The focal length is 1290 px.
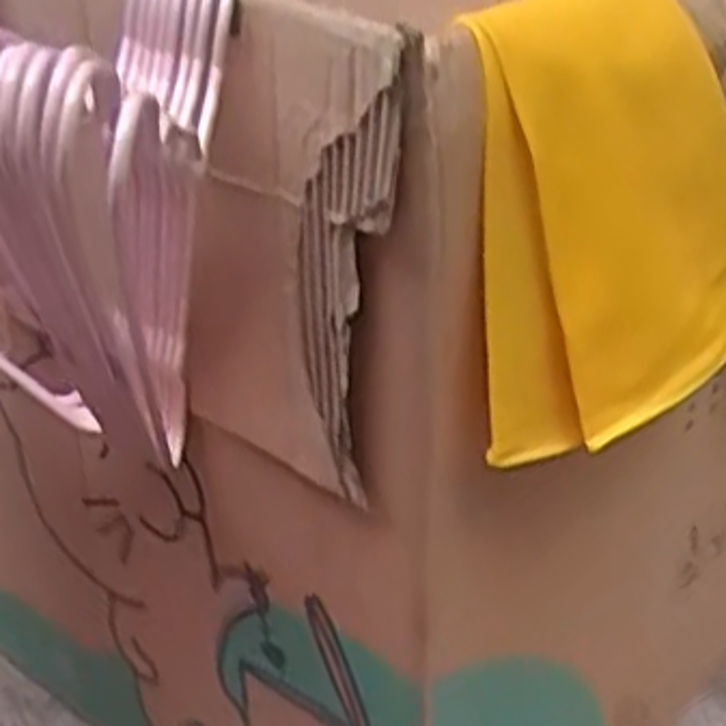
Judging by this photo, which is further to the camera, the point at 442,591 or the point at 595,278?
the point at 442,591

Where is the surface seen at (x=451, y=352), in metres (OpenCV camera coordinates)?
(0.047, -0.006, 0.680)

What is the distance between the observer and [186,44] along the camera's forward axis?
0.71 metres

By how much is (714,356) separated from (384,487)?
212mm

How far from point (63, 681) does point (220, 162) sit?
68.9cm

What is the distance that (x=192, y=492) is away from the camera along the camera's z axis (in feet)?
2.83

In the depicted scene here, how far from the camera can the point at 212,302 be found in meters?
0.75

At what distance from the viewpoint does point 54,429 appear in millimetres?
955

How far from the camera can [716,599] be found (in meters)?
1.14

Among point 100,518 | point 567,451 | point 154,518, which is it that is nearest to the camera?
point 567,451

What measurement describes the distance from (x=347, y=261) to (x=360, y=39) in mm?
111

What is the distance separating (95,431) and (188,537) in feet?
0.32

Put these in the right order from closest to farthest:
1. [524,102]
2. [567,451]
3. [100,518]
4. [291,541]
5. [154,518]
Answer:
[524,102]
[567,451]
[291,541]
[154,518]
[100,518]

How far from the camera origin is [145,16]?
0.70 m

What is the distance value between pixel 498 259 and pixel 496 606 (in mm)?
250

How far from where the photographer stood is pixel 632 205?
69.2cm

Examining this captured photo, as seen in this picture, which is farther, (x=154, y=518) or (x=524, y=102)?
(x=154, y=518)

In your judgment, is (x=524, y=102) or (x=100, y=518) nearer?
(x=524, y=102)

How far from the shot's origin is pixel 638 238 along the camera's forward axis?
0.69 m

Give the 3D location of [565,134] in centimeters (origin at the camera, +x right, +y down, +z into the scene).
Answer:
(10.1, -11.4, 64.8)

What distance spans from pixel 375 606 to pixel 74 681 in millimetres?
506

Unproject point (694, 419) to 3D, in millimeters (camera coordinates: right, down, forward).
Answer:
(235, 39, 898)

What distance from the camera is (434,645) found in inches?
31.33
